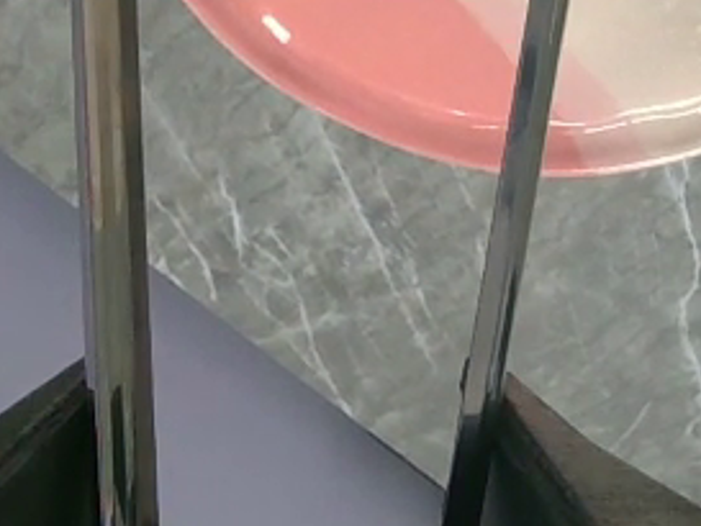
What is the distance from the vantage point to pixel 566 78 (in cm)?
27.6

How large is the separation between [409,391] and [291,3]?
194 millimetres

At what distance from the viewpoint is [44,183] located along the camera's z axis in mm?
364

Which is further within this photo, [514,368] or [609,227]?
[514,368]

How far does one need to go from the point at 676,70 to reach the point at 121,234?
192mm

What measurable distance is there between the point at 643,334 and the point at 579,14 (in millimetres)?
143

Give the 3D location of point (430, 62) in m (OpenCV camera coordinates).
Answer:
(0.022, -0.056, 0.280)

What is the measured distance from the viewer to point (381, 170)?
1.072 ft

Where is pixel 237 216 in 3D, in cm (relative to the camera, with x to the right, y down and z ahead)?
(-4.0, -1.6, 35.7)

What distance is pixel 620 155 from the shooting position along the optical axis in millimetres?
285

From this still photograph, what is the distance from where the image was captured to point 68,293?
1.275 feet

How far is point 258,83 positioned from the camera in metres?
0.309

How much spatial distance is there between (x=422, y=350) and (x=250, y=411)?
0.295ft

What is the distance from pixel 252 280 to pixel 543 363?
11.5 cm

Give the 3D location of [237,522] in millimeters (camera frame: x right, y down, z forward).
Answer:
(-47, 108, 420)

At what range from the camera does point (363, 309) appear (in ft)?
1.251

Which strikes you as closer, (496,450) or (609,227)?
(496,450)

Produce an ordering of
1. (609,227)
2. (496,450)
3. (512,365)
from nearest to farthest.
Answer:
(496,450), (609,227), (512,365)

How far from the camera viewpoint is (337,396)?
430 mm

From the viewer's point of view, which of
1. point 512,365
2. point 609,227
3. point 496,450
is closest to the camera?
point 496,450

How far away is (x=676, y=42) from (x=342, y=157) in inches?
4.36

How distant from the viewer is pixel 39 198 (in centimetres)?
37.2
